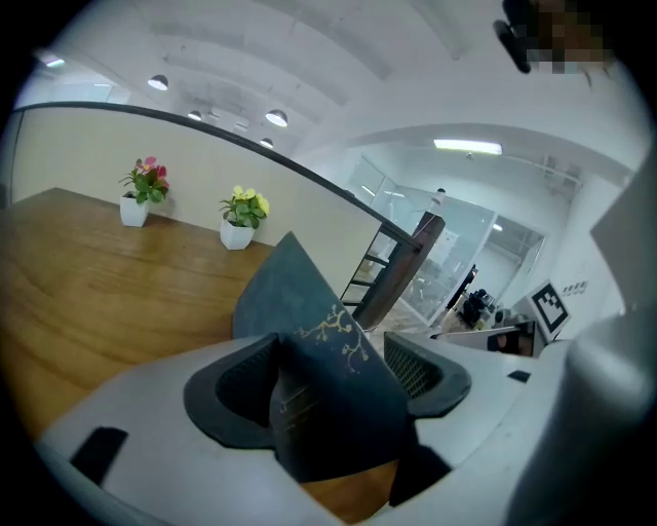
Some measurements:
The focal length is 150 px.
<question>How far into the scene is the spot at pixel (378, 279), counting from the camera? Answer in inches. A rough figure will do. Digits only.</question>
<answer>41</answer>
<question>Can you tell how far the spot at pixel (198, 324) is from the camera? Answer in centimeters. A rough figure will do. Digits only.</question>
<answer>15</answer>
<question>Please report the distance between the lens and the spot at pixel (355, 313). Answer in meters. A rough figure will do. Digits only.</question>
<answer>1.13</answer>
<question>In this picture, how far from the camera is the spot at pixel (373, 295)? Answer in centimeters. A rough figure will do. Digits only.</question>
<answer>107</answer>
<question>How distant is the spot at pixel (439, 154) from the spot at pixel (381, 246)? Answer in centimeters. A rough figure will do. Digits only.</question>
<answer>334</answer>
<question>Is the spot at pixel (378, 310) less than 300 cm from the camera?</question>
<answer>yes</answer>
